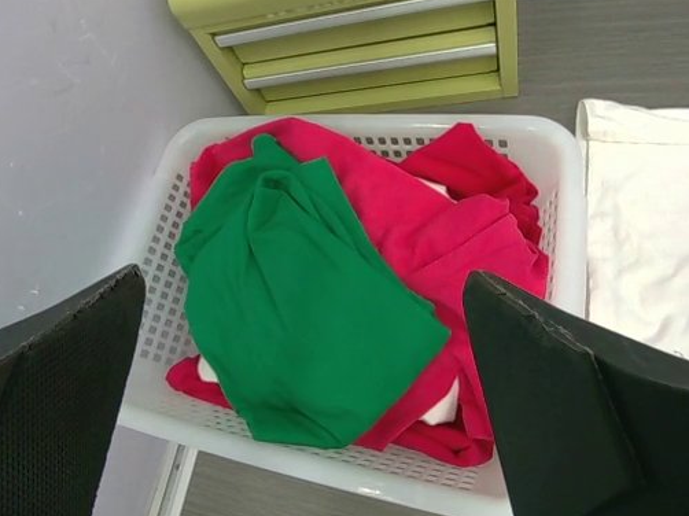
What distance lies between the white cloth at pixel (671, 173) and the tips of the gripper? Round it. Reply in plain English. From the fingertips, the distance to the white cloth at pixel (671, 173) comes to 41 centimetres.
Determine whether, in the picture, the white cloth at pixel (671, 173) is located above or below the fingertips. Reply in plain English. The white cloth at pixel (671, 173) appears above the fingertips in the picture.
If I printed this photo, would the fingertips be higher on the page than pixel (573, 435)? Yes.
